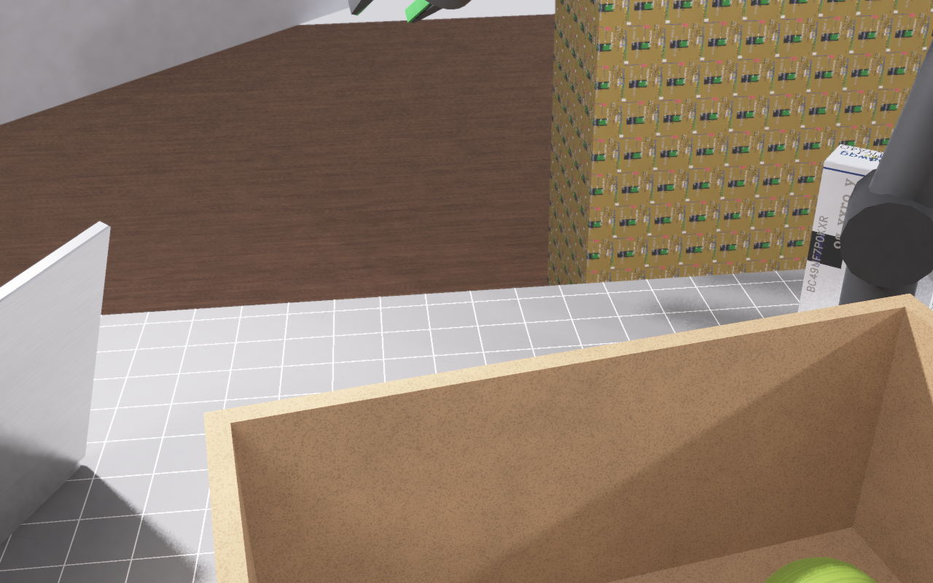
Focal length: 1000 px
Looking at the surface at (678, 83) and the surface at (661, 385), the one further back is the surface at (678, 83).
The estimated distance from the surface at (661, 385) to the surface at (922, 463) is 6.4 inches.
Checking the surface at (917, 293) against the surface at (802, 434), the one with less depth is the surface at (802, 434).
The picture puts the surface at (267, 286) at a depth of 101.8 inches.
In this image, the depth of the surface at (922, 463) is roughly 22.4 inches.
